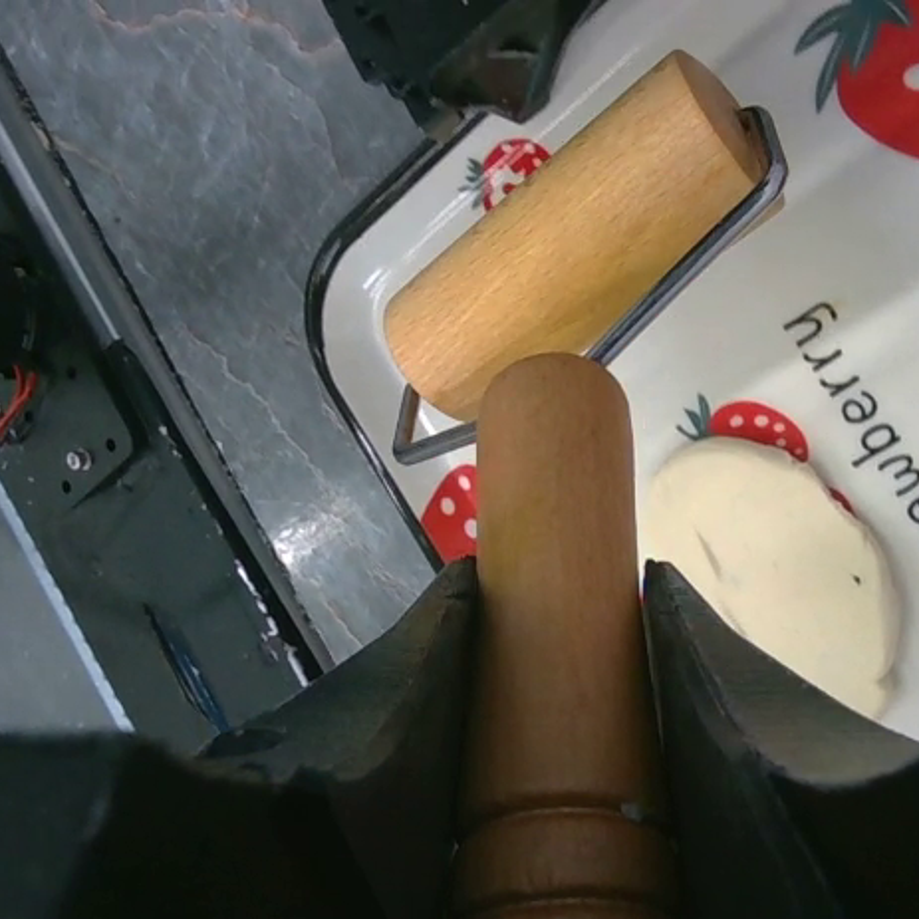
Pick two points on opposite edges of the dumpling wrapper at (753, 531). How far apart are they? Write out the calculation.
Physical size ~ 9.8 cm
Edge pixels: (667, 459), (894, 649)
Size in the image = sqrt((894 - 667)**2 + (649 - 459)**2) = 296 px
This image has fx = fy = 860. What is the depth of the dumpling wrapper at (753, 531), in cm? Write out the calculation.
Depth = focal length * physical size / size in the image = 860 * 9.8 / 296 = 28.5 cm
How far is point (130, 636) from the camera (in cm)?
42.0
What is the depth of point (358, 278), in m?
0.335
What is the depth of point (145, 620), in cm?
41.3
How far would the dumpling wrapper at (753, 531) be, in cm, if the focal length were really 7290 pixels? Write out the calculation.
Depth = focal length * physical size / size in the image = 7290 * 9.8 / 296 = 241.4 cm
